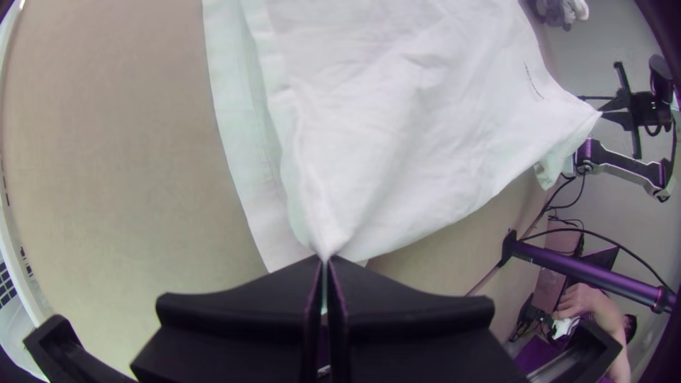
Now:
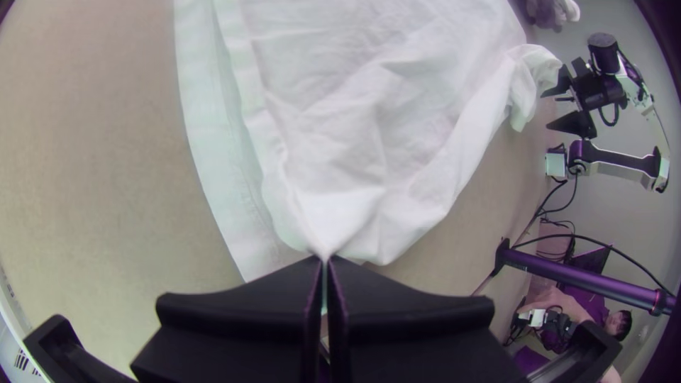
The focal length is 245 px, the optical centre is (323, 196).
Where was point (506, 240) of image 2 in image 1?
[513, 231]
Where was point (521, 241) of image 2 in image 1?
[529, 234]
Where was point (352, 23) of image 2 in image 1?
[366, 21]
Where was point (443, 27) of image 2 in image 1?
[452, 24]
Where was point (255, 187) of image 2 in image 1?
[277, 167]
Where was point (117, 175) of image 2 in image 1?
[148, 154]
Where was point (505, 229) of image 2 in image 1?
[512, 221]
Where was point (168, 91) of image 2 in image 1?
[199, 80]
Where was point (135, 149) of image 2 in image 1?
[166, 131]
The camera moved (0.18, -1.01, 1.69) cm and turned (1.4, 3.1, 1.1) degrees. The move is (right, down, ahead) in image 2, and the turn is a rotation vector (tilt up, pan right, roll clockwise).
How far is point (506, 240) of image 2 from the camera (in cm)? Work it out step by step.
In image 1: (513, 231)
Lens distortion: too large to triangulate
Depth ≈ 31.8 cm
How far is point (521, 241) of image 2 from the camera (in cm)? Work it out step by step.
In image 1: (529, 234)
Lens distortion: too large to triangulate
Depth ≈ 36.6 cm
